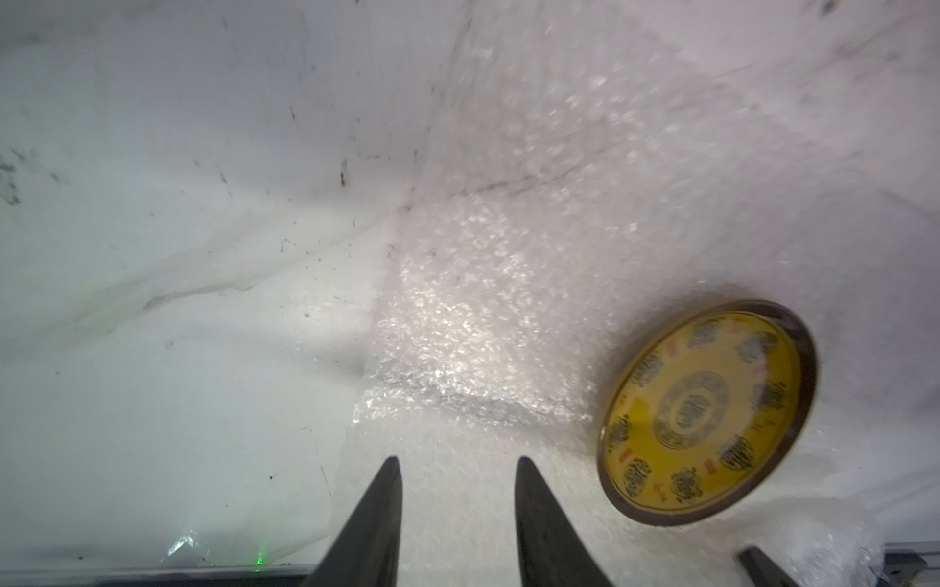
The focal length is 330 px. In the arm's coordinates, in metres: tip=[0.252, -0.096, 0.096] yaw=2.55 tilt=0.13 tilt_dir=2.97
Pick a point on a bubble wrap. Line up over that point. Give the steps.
Bubble wrap: pixel (618, 200)
Going straight down, the gripper lands at: (446, 326)
Error right in the picture ≈ 0.081 m
Error up in the picture ≈ 0.058 m
Picture right, in the arm's axes = (cos(yaw), sin(yaw)) = (cos(2.55), sin(2.55)) = (-0.830, 0.558)
Picture up, in the arm's axes = (-sin(yaw), cos(yaw)) = (-0.558, -0.830)
Move = error right * picture right + error up * picture up = 0.081 * (-0.830, 0.558) + 0.058 * (-0.558, -0.830) = (-0.100, -0.003) m
Goal = tip + move = (0.252, -0.096) + (-0.100, -0.003) = (0.152, -0.099) m
Length of the move = sqrt((-0.100)^2 + (-0.003)^2) = 0.100 m
Lined up before moving (within 0.02 m)? 0.100 >= 0.02, so no
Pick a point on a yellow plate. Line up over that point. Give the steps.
Yellow plate: pixel (706, 414)
Going straight down, the gripper lands at: (446, 326)
Error right in the picture ≈ 0.166 m
Error up in the picture ≈ -0.070 m
Picture right, in the arm's axes = (cos(yaw), sin(yaw)) = (cos(2.55), sin(2.55)) = (-0.830, 0.558)
Picture up, in the arm's axes = (-sin(yaw), cos(yaw)) = (-0.558, -0.830)
Move = error right * picture right + error up * picture up = 0.166 * (-0.830, 0.558) + (-0.070) * (-0.558, -0.830) = (-0.099, 0.151) m
Goal = tip + move = (0.252, -0.096) + (-0.099, 0.151) = (0.153, 0.055) m
Length of the move = sqrt((-0.099)^2 + 0.151^2) = 0.181 m
Lined up before moving (within 0.02 m)? 0.181 >= 0.02, so no
